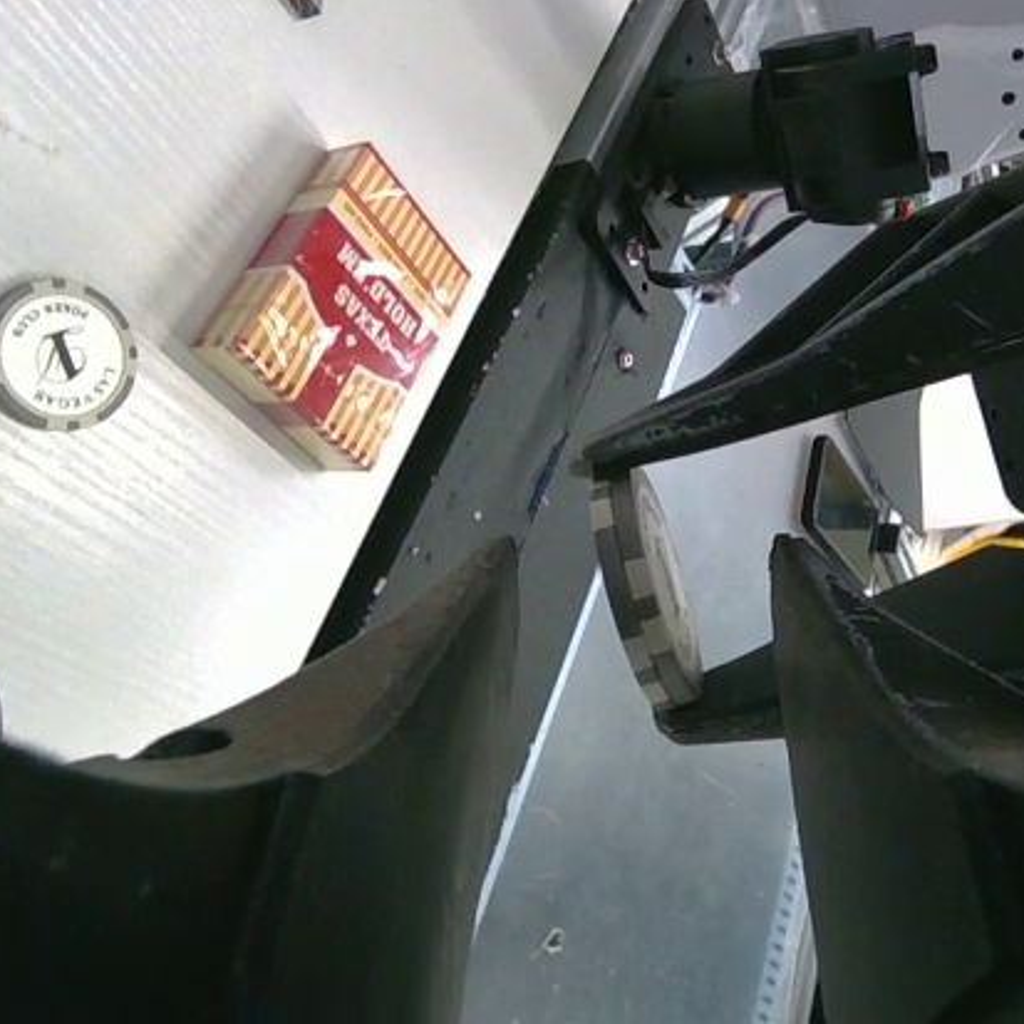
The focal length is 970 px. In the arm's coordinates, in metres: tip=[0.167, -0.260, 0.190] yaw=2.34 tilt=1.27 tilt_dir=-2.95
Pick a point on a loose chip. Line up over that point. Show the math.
Loose chip: pixel (55, 350)
Spot straight below the gripper: (641, 550)
Offset right in the image ≈ 0.009 m, after correcting for the viewing angle (in raw pixels, the point is left of the landing spot)
Offset up in the image ≈ 0.045 m
Image right, in the arm's axes = (cos(yaw), sin(yaw)) = (cos(2.34), sin(2.34)) = (-0.696, 0.718)
Image up, in the arm's axes = (-sin(yaw), cos(yaw)) = (-0.718, -0.696)
Move = offset right * image right + offset up * image up = 0.009 * (-0.696, 0.718) + 0.045 * (-0.718, -0.696) = (-0.039, -0.025) m
Goal = tip + move = (0.167, -0.260) + (-0.039, -0.025) = (0.128, -0.285) m
Distance to move = sqrt((-0.039)^2 + (-0.025)^2) = 0.046 m
Lined up to begin with (within 0.02 m)? 0.046 >= 0.02, so no
